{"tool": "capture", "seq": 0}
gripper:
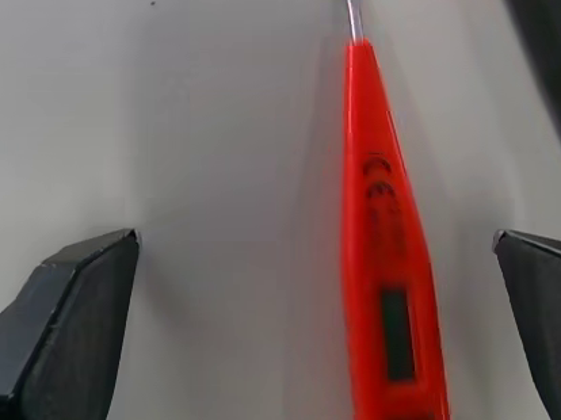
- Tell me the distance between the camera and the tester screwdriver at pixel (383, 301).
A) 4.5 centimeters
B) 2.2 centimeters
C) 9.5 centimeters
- C) 9.5 centimeters
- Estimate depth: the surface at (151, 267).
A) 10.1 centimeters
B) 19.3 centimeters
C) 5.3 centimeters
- A) 10.1 centimeters
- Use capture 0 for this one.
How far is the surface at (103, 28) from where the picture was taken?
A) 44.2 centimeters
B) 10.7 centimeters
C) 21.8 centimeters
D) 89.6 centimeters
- B) 10.7 centimeters
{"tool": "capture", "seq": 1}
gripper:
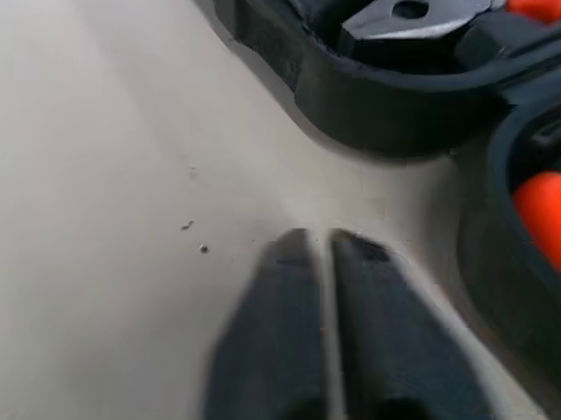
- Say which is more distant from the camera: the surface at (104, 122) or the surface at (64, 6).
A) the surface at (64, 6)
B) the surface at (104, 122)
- A) the surface at (64, 6)
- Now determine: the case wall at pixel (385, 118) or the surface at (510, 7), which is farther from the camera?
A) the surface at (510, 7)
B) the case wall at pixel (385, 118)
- A) the surface at (510, 7)
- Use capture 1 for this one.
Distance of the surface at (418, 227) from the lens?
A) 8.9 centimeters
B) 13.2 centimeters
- B) 13.2 centimeters
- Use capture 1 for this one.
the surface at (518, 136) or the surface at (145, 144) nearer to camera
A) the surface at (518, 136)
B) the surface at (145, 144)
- A) the surface at (518, 136)
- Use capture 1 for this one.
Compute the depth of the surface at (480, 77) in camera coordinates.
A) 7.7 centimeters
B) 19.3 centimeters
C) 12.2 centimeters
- C) 12.2 centimeters
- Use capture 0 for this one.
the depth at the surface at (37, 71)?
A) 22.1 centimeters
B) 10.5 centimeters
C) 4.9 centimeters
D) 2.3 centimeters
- B) 10.5 centimeters
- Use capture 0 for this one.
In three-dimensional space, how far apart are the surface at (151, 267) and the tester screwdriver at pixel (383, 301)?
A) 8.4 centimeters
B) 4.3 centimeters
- B) 4.3 centimeters
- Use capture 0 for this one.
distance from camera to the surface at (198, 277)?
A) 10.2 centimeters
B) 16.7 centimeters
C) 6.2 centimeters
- A) 10.2 centimeters
